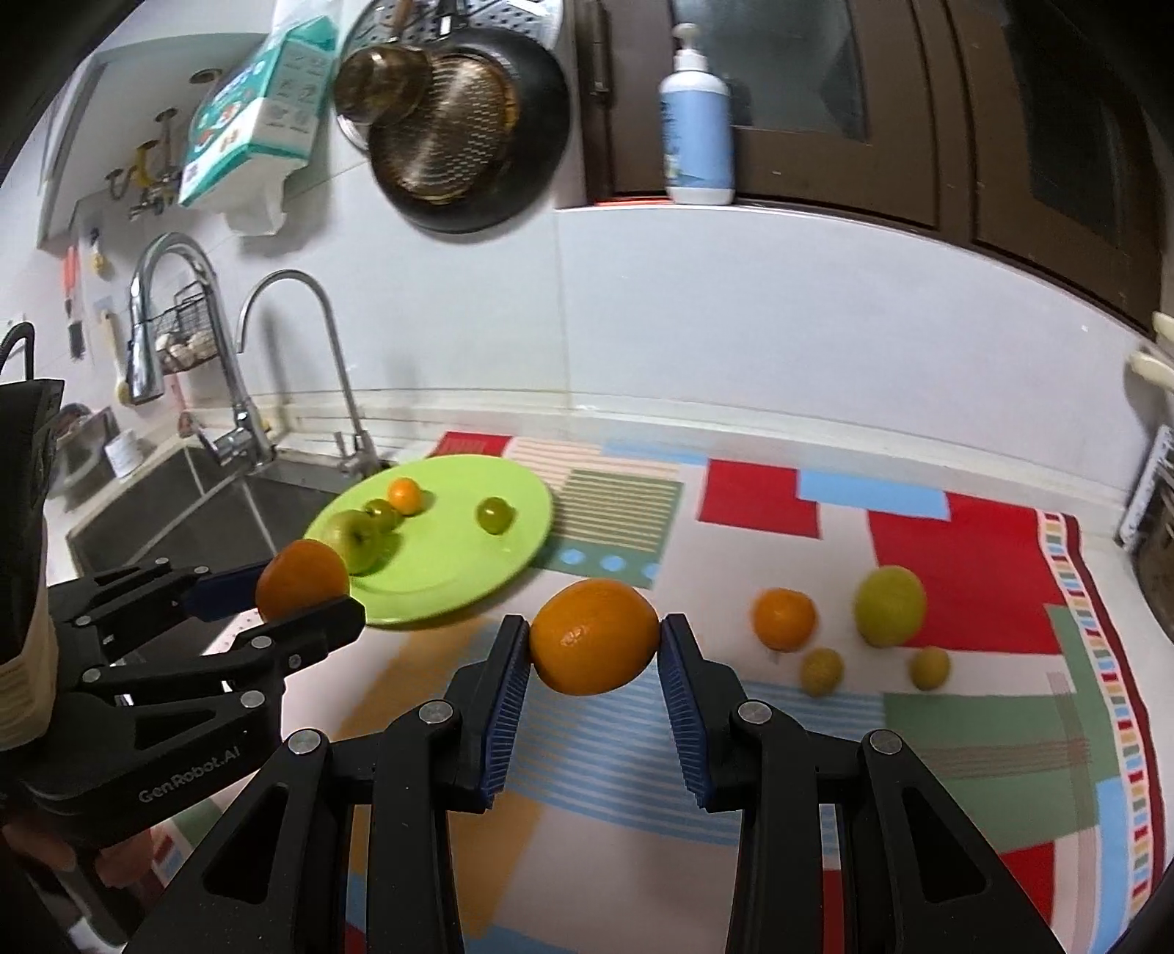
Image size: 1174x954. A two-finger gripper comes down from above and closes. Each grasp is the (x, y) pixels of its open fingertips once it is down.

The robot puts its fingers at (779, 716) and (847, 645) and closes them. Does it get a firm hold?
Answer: Yes

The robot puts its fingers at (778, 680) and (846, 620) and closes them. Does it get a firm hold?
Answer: No

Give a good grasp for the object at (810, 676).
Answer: [[766, 675], [864, 679]]

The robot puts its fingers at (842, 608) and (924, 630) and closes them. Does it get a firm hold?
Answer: Yes

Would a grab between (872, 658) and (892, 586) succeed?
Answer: Yes

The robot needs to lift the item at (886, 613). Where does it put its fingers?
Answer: [[859, 579], [908, 662]]

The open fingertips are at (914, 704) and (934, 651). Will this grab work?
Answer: Yes

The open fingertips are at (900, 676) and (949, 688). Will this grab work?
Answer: Yes

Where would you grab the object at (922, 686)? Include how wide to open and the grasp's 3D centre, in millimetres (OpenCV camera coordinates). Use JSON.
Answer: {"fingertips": [[897, 666], [953, 685]], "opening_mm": 44, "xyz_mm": [202, 104, 206]}

